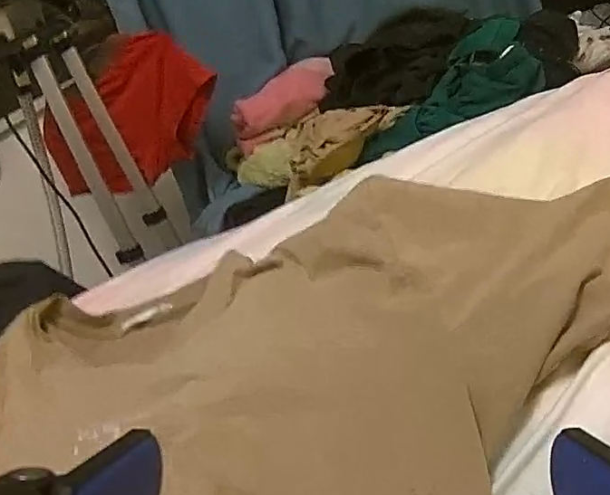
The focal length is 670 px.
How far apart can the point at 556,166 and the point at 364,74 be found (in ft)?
3.131

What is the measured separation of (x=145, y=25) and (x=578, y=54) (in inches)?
40.52

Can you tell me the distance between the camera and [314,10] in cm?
162.6

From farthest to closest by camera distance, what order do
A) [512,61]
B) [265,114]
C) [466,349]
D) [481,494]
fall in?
[265,114] → [512,61] → [466,349] → [481,494]

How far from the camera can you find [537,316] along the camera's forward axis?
1.163ft

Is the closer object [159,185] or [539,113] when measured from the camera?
[539,113]

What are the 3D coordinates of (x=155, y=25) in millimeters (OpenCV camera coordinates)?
(-383, -561, 1608)

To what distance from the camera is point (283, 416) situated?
35.9 cm

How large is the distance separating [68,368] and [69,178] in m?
0.994

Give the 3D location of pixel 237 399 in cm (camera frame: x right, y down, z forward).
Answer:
(-4.0, 8.8, 38.2)

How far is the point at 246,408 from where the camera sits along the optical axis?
1.221 feet

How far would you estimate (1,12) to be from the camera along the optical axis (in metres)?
1.130

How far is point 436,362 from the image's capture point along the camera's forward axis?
360 millimetres

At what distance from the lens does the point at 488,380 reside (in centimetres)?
33.2

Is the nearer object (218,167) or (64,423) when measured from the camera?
(64,423)

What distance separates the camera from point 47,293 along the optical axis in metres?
0.757

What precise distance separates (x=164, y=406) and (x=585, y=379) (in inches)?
9.87

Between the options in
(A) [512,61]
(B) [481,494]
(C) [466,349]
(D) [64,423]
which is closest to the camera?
(B) [481,494]

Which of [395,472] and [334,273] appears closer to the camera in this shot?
[395,472]

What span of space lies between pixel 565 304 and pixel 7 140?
1.903 meters

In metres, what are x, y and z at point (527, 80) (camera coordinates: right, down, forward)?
(0.396, -0.307, 1.141)

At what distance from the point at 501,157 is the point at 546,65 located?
724mm

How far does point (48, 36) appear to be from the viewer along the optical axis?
3.986 feet
